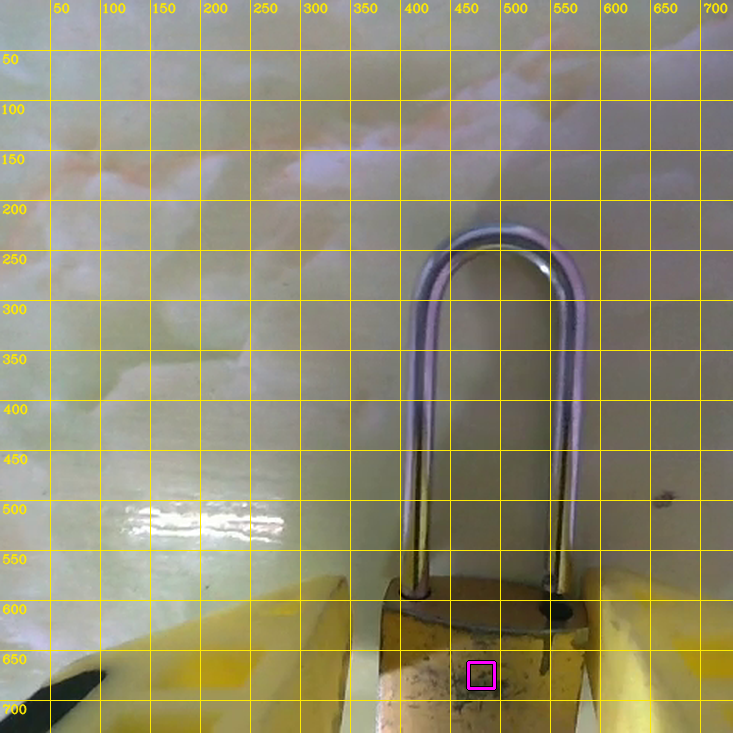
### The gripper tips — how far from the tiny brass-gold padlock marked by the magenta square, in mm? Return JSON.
{"value_mm": 12}

